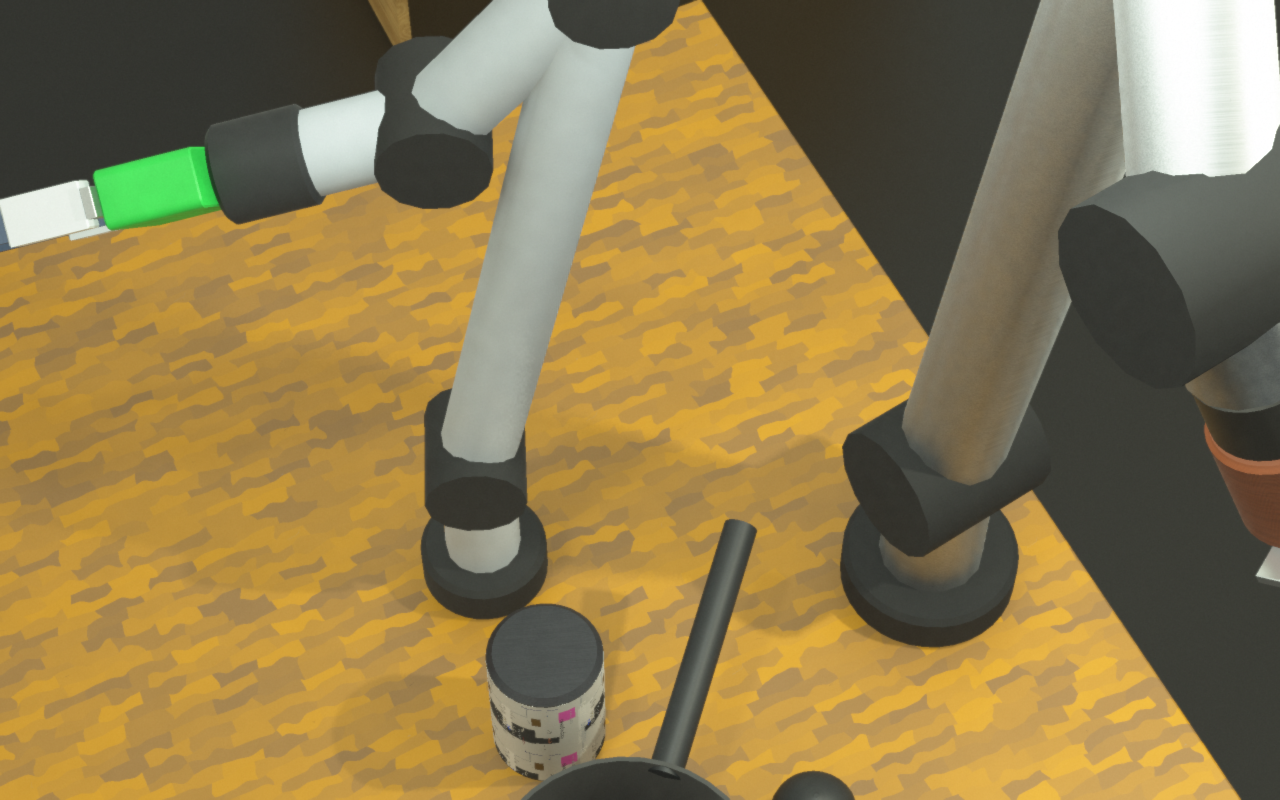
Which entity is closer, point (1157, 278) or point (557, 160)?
point (1157, 278)

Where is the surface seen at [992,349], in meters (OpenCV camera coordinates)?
(0.200, -0.029, 1.503)

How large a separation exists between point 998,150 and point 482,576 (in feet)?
1.80

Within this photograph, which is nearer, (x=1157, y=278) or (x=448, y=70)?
(x=1157, y=278)

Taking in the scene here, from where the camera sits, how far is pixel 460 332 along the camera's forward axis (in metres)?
1.93

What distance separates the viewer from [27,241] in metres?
1.43

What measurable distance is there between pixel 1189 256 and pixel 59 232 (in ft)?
2.06

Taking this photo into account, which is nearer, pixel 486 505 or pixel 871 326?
pixel 486 505

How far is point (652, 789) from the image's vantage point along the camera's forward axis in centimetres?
165.2

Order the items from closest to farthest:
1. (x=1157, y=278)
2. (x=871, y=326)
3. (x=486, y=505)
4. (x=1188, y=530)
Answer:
(x=1157, y=278)
(x=486, y=505)
(x=871, y=326)
(x=1188, y=530)

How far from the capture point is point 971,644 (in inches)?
70.10

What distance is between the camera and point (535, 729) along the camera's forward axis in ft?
5.45

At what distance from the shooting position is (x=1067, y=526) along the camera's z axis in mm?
2766

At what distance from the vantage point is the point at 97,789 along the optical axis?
5.644 feet

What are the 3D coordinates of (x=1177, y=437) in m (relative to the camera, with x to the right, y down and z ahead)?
(0.575, 0.040, 2.830)

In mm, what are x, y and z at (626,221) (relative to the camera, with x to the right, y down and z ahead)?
(-10, -134, 1988)

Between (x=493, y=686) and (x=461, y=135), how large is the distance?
0.39 metres

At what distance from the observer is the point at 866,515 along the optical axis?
1.80m

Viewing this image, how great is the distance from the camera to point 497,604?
1.77m

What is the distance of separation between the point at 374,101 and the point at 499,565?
0.43 m

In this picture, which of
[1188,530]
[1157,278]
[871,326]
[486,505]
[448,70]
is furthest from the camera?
[1188,530]

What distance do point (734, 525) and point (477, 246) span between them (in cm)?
39.1
